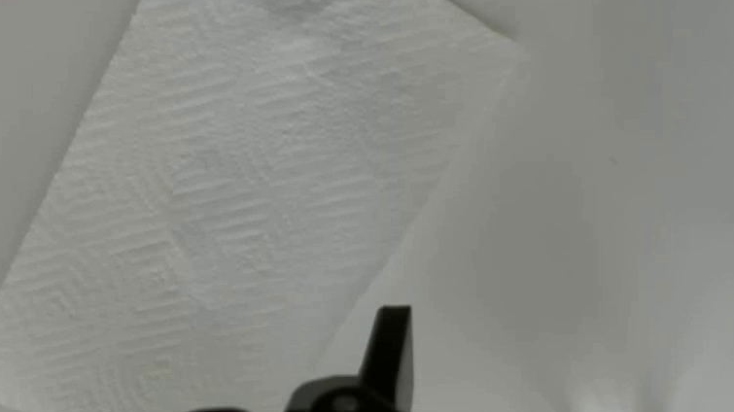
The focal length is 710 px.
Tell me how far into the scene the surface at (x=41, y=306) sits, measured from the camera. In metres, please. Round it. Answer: around 0.38 metres
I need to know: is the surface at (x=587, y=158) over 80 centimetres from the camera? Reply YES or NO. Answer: NO
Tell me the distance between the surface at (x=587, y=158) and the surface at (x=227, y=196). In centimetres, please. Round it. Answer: around 17 centimetres
